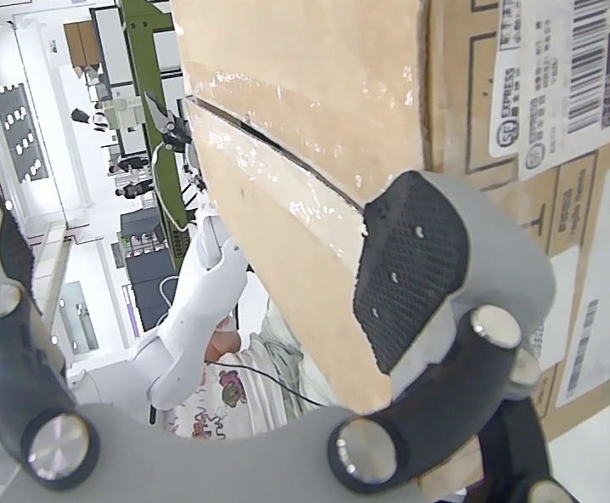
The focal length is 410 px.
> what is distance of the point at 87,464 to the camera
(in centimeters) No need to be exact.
Its depth is about 5 cm.
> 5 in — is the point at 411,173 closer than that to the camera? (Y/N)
Y
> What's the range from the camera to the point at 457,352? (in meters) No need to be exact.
About 0.08 m from the camera.
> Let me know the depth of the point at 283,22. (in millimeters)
Its depth is about 131 mm.
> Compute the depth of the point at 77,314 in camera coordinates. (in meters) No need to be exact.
About 6.28 m.
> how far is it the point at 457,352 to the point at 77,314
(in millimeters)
Straight line: 7298 mm.
